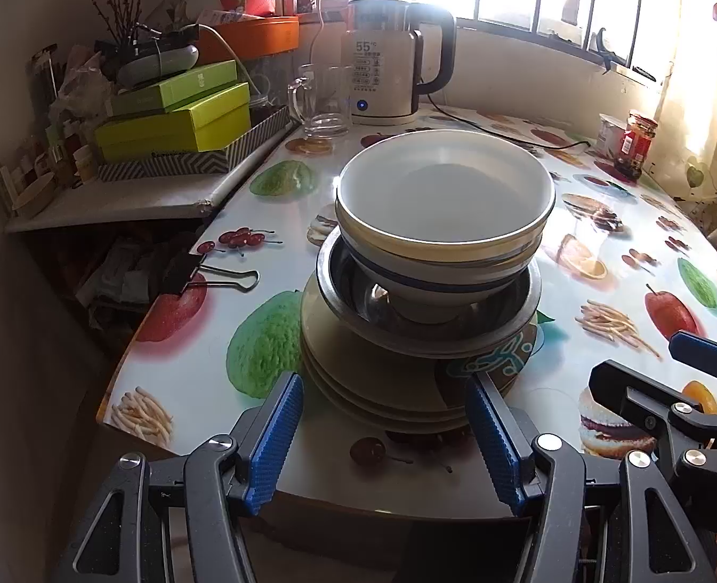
Tell me: the spot at pixel (531, 446) or the spot at pixel (392, 154), which is nearer the camera? Answer in JSON.
Answer: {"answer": "spot at pixel (531, 446)"}
hey which is further back, the spot at pixel (563, 378) or the spot at pixel (522, 269)
Answer in JSON.
Answer: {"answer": "spot at pixel (563, 378)"}
Camera distance of the spot at pixel (206, 300)? Report lengths in meters. A rough figure will do. Answer in JSON.
Answer: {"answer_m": 0.25}
How much is the distance from the spot at pixel (392, 154) to the spot at pixel (329, 80)? Report lengths in meters. A rough figure will do. Answer in JSON.
Answer: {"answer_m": 0.35}
